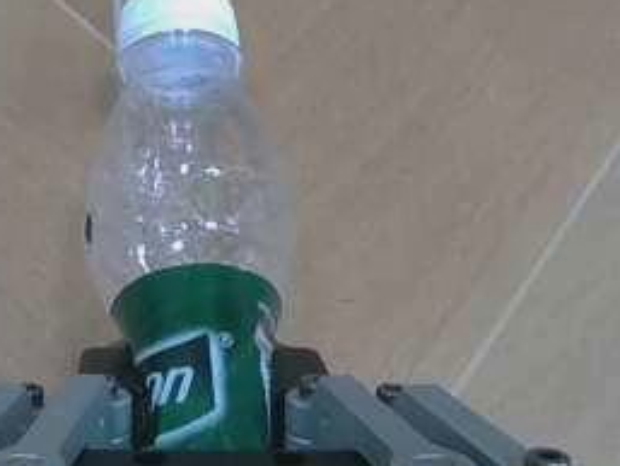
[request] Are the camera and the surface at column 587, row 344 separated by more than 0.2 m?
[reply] yes
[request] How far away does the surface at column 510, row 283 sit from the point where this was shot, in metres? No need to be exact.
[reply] approximately 0.29 m
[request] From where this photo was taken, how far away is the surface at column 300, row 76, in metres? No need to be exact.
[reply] approximately 0.30 m
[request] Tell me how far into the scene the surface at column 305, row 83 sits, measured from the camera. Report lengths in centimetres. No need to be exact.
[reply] approximately 30 cm
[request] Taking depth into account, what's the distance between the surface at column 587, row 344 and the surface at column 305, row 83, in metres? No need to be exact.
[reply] approximately 0.11 m
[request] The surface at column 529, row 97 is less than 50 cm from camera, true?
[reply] yes
